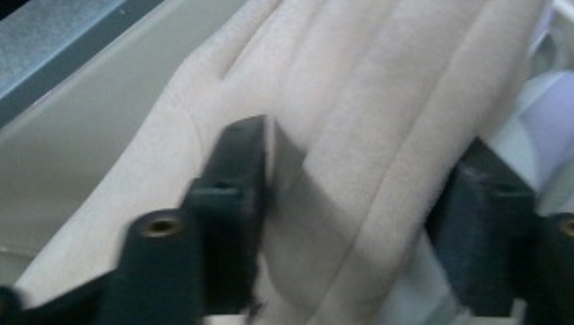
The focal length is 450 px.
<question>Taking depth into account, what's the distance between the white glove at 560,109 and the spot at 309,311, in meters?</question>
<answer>~0.095 m</answer>
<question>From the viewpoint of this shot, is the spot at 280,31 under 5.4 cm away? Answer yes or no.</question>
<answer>no</answer>
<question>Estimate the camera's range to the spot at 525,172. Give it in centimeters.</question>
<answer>~12.0 cm</answer>
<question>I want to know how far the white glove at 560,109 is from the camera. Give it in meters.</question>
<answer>~0.125 m</answer>
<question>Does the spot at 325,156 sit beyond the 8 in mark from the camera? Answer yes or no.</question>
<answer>no</answer>
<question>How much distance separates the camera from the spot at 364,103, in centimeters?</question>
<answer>~8.4 cm</answer>
